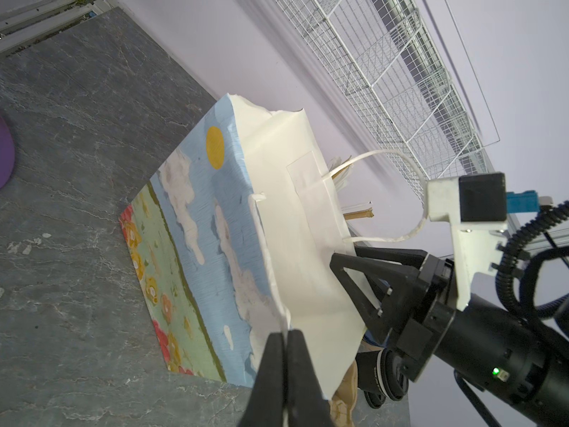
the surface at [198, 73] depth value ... 548 mm
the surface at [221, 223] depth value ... 174 mm
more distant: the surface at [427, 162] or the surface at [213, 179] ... the surface at [427, 162]
